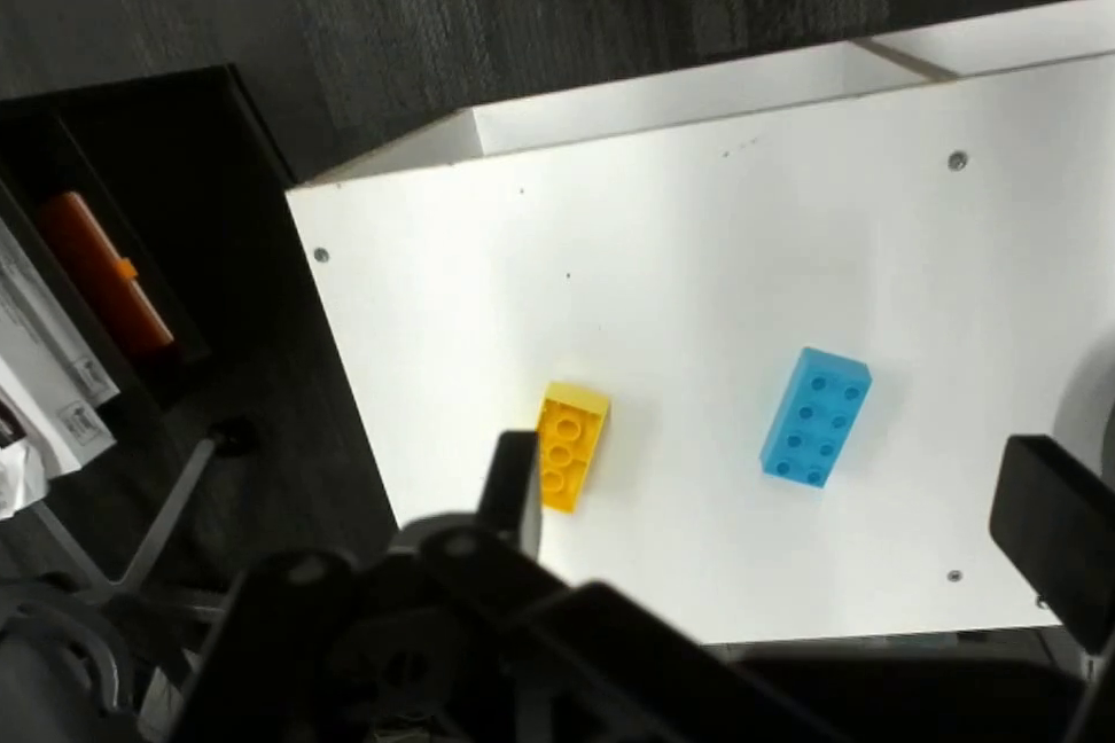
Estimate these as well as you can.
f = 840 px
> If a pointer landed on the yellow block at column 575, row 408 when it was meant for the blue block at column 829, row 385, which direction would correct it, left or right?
right
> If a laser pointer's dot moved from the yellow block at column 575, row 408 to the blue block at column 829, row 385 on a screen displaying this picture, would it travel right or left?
right
